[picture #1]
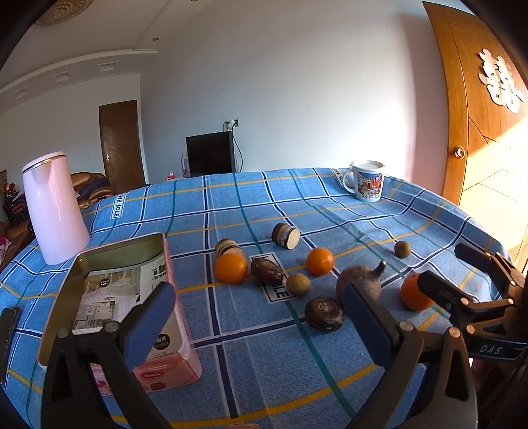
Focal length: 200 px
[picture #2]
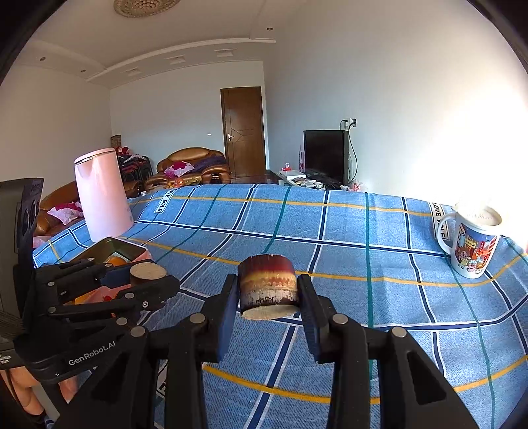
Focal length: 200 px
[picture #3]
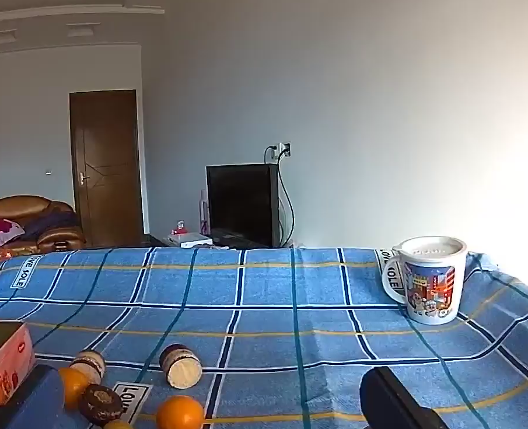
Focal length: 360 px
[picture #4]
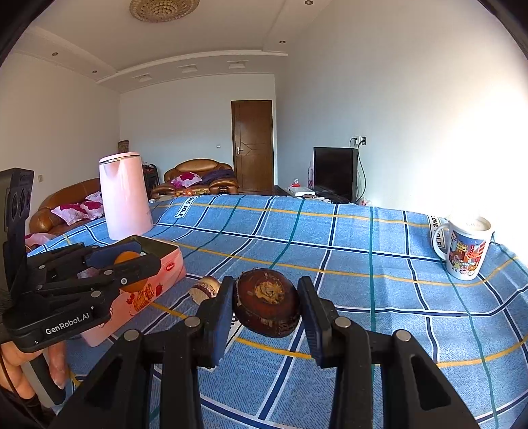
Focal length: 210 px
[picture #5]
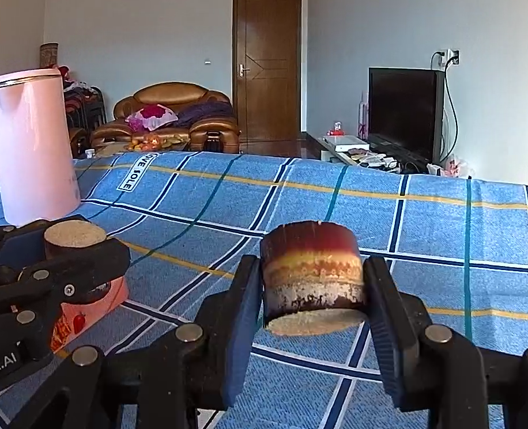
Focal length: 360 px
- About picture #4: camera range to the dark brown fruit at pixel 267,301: 3.8 inches
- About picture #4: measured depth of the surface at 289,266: 12.6 inches
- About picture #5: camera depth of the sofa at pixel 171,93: 145.7 inches
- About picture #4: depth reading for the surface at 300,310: 3.8 inches
